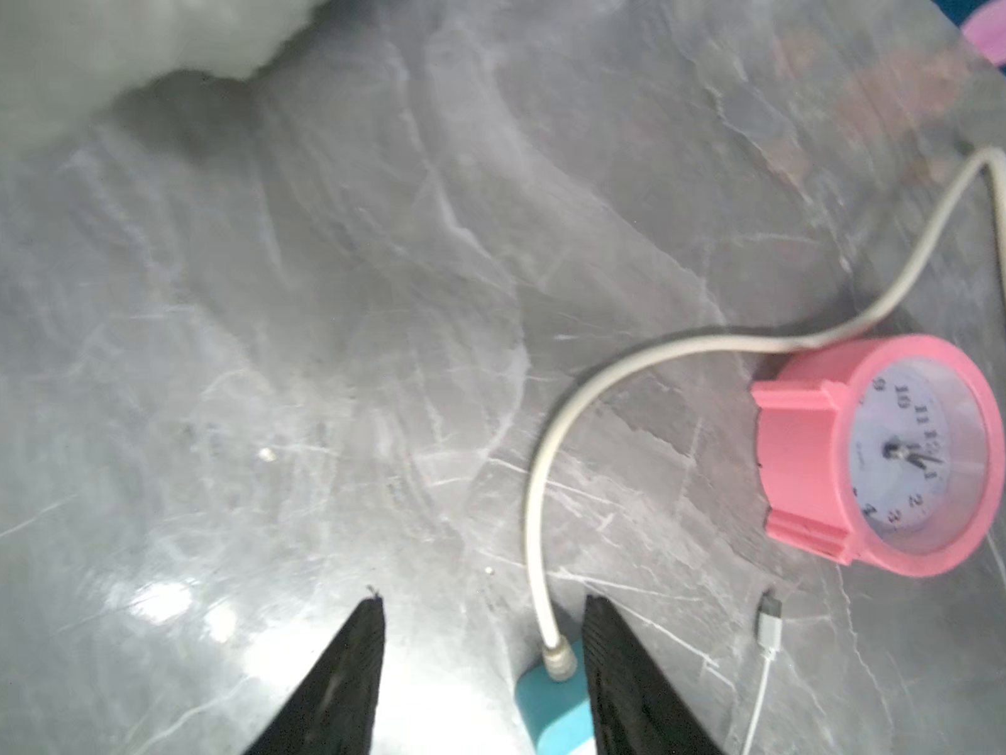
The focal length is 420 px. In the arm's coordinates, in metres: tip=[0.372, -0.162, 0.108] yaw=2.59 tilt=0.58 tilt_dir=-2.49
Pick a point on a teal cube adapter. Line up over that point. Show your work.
Teal cube adapter: at (555, 703)
Where the gripper would land: (443, 517)
Gap right in the image ≈ 0.043 m
Gap up in the image ≈ -0.068 m
Image right, in the arm's axes = (cos(yaw), sin(yaw)) = (cos(2.59), sin(2.59)) = (-0.852, 0.524)
Image up, in the arm's axes = (-sin(yaw), cos(yaw)) = (-0.524, -0.852)
Move = gap right × image right + gap up × image up = 0.043 × (-0.852, 0.524) + (-0.068) × (-0.524, -0.852) = (-0.001, 0.080) m
Goal = tip + move = (0.372, -0.162) + (-0.001, 0.080) = (0.371, -0.082) m
Length of the move = √((-0.001)² + 0.080²) = 0.080 m
Lined up before moving (within 0.02 m)? 0.080 ≥ 0.02, so no
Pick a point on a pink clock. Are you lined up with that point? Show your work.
Pink clock: at (882, 438)
Where the gripper would land: (443, 517)
Gap right in the image ≈ 0.198 m
Gap up in the image ≈ 0.030 m
Image right, in the arm's axes = (cos(yaw), sin(yaw)) = (cos(2.59), sin(2.59)) = (-0.852, 0.524)
Image up, in the arm's axes = (-sin(yaw), cos(yaw)) = (-0.524, -0.852)
Move = gap right × image right + gap up × image up = 0.198 × (-0.852, 0.524) + 0.030 × (-0.524, -0.852) = (-0.184, 0.078) m
Goal = tip + move = (0.372, -0.162) + (-0.184, 0.078) = (0.188, -0.084) m
Length of the move = √((-0.184)² + 0.078²) = 0.200 m
Lined up (within 0.02 m)? 0.200 ≥ 0.02, so no
